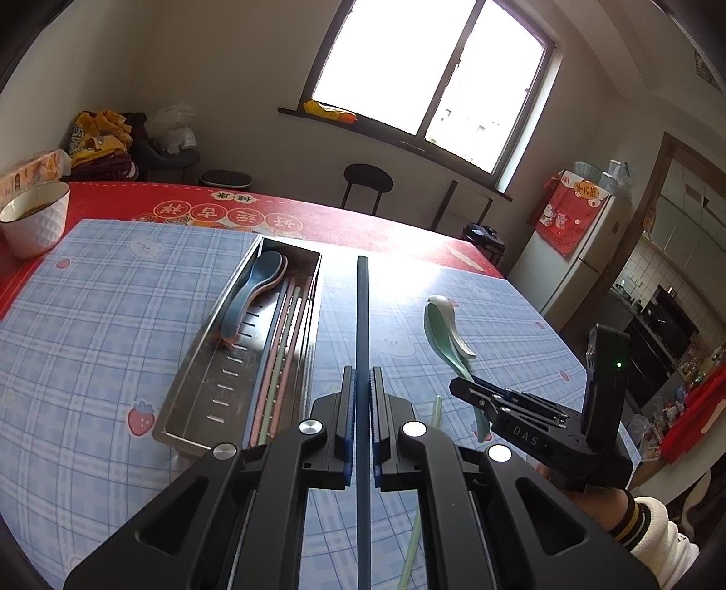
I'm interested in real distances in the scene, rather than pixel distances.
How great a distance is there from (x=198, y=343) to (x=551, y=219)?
2108mm

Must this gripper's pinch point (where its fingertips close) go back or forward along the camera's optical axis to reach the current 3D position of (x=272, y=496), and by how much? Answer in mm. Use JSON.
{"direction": "back", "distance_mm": 80}

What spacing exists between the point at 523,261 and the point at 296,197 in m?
1.625

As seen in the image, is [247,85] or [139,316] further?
[247,85]

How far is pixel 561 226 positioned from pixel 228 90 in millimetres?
2082

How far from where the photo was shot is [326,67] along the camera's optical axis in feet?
3.323

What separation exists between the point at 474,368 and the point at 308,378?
0.792ft

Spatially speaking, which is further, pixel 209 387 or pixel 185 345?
pixel 185 345

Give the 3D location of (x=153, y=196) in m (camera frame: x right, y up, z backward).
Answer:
(-0.416, 0.211, -0.416)

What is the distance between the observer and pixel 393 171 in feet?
4.465

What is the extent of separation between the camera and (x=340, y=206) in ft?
4.353

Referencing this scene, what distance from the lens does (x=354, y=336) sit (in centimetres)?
32.0

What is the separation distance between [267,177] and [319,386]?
3.972 feet

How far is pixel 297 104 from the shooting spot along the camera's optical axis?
3.294ft

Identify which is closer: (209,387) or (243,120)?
(209,387)

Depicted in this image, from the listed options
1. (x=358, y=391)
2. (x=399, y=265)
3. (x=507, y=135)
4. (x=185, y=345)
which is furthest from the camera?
(x=507, y=135)

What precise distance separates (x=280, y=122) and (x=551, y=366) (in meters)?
1.321

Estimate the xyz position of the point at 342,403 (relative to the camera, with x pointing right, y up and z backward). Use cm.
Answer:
(-0.6, -3.6, -9.5)

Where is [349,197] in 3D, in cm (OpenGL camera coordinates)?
(-5.7, 53.0, -134.6)

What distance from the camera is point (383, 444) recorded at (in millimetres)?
77

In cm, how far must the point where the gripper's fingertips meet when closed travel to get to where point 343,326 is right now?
19.7

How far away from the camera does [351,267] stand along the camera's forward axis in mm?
446

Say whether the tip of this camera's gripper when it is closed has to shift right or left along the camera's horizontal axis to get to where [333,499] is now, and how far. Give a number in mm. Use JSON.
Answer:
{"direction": "left", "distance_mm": 20}

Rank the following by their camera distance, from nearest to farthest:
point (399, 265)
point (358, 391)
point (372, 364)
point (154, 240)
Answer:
point (358, 391), point (372, 364), point (154, 240), point (399, 265)

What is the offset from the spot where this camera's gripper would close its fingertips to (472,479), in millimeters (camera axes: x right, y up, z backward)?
(31, -15, 68)

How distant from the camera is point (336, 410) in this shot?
0.304ft

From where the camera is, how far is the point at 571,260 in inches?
56.40
